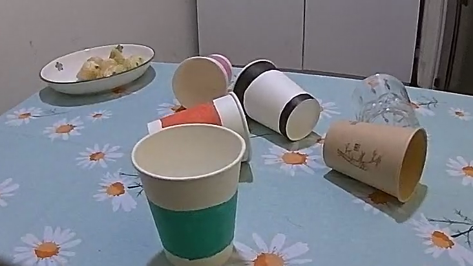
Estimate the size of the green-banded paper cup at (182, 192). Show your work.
Real size ≈ 10.4 cm
Edges: (174, 264), (191, 124)
Size in the image = √((191 - 174)² + (264 - 124)²) = 141 px
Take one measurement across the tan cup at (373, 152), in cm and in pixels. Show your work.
Real size ≈ 5.6 cm
Edges: (370, 185), (377, 124)
Size in the image = √((377 - 370)² + (185 - 124)²) = 61 px
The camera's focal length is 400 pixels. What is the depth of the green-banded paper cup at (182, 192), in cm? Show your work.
Distance from the camera = focal length × real size / size in the image = 400 × 10.4 / 141 = 29.5 cm
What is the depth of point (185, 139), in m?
0.288
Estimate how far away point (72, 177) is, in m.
0.398
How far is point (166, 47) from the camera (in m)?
1.624
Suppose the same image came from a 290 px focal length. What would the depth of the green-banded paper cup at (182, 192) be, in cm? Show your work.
Distance from the camera = focal length × real size / size in the image = 290 × 10.4 / 141 = 21.4 cm
